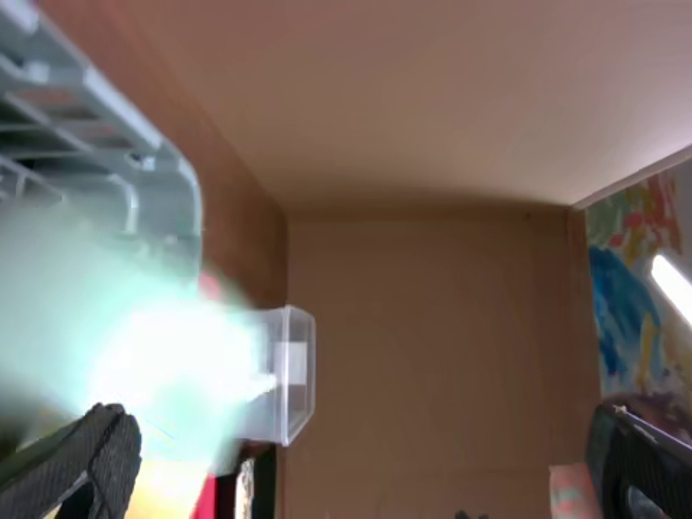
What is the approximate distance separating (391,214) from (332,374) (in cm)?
43.2

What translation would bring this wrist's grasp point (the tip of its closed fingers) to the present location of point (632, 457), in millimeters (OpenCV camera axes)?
(46, 0, -18)

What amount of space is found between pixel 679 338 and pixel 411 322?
2175 mm

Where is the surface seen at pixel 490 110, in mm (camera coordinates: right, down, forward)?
(192, -198, 612)

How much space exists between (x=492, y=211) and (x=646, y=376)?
2052 mm

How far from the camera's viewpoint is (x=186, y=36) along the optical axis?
45.4 centimetres

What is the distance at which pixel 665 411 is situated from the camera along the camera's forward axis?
2.479 m

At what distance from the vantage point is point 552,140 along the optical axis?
0.714 metres

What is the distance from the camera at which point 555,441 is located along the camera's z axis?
1127mm

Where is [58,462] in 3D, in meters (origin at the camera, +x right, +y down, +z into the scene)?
(-0.045, 0.032, 0.074)

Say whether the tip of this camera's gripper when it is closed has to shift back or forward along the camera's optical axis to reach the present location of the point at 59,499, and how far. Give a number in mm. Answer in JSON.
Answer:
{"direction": "back", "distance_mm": 20}

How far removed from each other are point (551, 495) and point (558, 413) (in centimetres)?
19.9

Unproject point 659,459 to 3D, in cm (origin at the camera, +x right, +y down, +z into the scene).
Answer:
(4.9, 3.1, 7.0)

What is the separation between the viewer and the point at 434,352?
46.21 inches

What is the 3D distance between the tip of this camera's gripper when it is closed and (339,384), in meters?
1.128

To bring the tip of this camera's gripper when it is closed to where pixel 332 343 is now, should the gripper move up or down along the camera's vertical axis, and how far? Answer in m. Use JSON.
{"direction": "down", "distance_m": 0.182}

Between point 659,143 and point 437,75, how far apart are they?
446mm

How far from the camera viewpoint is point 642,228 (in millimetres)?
2644

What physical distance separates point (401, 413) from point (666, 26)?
37.98 inches

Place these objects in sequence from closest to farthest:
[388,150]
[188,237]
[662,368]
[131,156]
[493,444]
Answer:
[131,156], [188,237], [388,150], [493,444], [662,368]

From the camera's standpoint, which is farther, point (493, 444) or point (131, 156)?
point (493, 444)

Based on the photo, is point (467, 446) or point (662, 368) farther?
point (662, 368)

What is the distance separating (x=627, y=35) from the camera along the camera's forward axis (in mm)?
450

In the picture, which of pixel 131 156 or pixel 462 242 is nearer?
pixel 131 156

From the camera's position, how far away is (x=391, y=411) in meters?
1.165

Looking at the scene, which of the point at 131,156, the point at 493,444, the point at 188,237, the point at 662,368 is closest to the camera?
the point at 131,156

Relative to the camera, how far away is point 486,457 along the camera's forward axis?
113.5 centimetres
